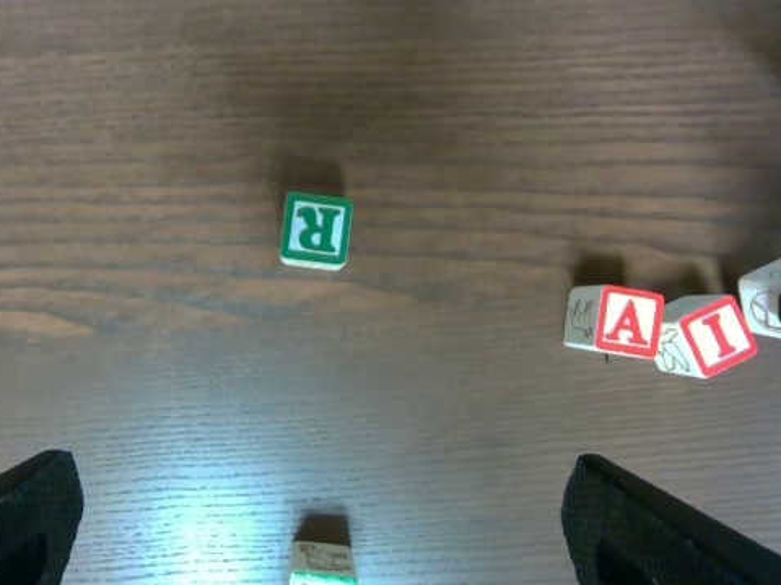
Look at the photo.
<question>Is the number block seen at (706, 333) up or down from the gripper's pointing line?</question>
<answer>down</answer>
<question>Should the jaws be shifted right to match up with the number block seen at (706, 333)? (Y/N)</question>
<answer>Y.</answer>
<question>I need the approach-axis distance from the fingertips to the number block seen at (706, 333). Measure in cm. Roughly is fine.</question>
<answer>14</answer>
